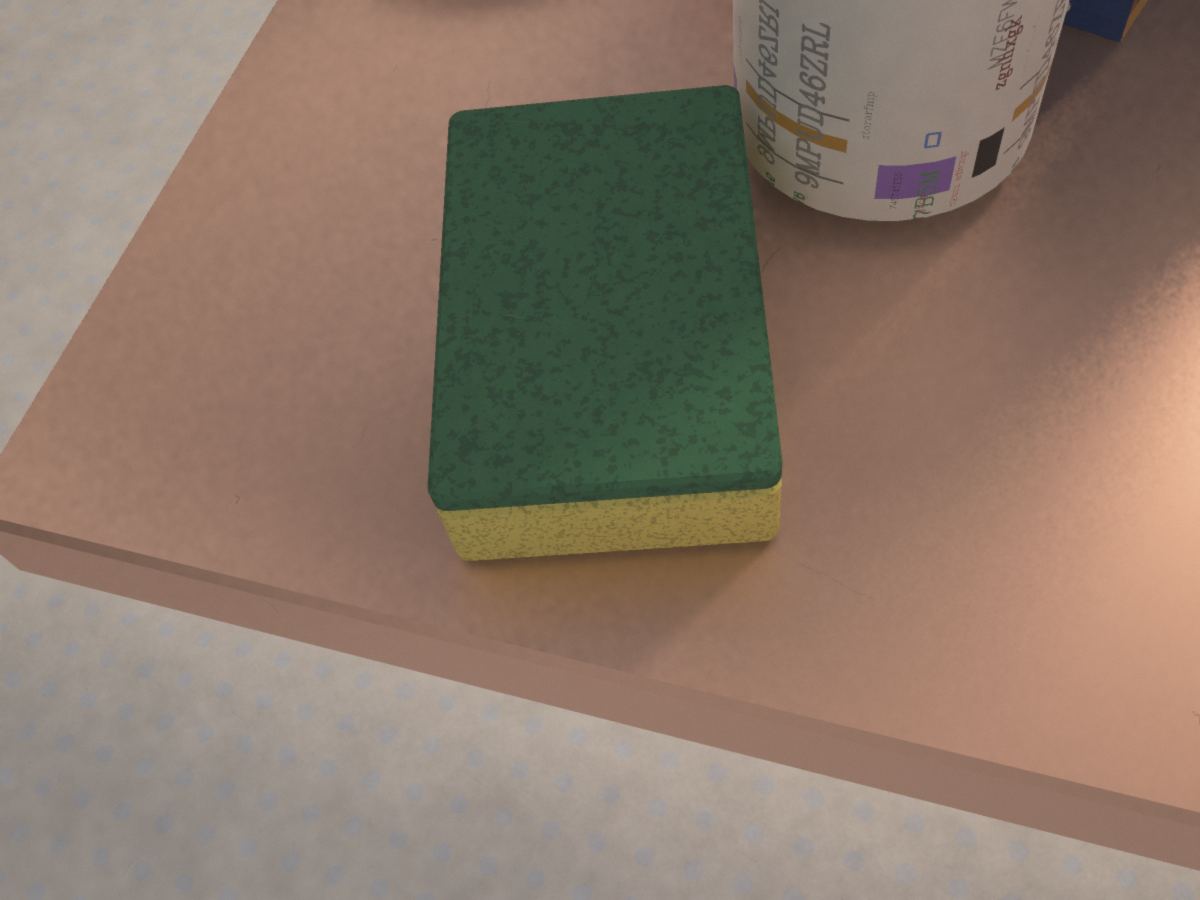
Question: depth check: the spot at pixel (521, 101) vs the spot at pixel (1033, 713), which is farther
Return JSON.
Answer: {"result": "spot at pixel (521, 101)"}

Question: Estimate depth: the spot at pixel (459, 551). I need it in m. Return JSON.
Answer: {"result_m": 0.244}

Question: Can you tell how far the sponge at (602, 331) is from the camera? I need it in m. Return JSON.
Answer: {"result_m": 0.240}

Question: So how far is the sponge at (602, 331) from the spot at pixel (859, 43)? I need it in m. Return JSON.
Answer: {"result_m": 0.075}

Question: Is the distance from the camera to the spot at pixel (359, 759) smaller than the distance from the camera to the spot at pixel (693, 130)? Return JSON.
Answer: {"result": false}

